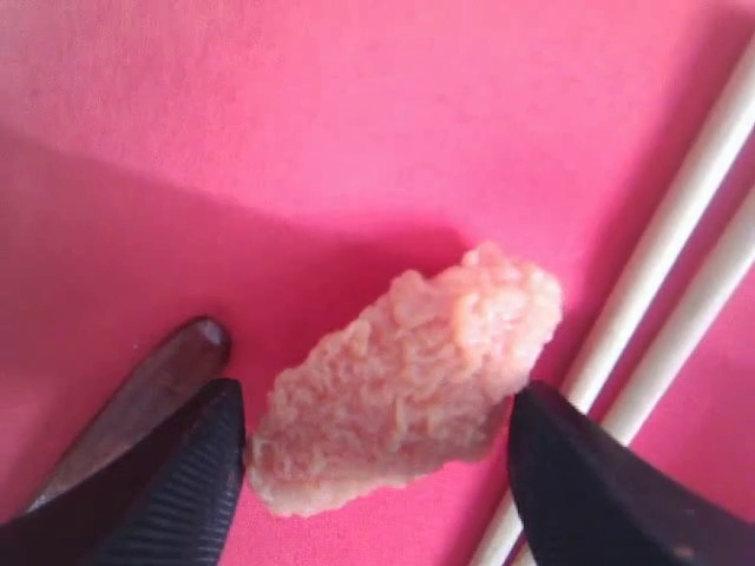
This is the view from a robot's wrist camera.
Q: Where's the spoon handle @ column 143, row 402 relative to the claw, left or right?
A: Left.
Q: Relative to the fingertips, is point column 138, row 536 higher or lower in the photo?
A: Lower.
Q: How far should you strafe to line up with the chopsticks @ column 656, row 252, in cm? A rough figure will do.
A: 5cm right.
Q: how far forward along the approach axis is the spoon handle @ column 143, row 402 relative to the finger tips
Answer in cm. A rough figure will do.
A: Approx. 1cm.
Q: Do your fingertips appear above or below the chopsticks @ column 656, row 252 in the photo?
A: Below.
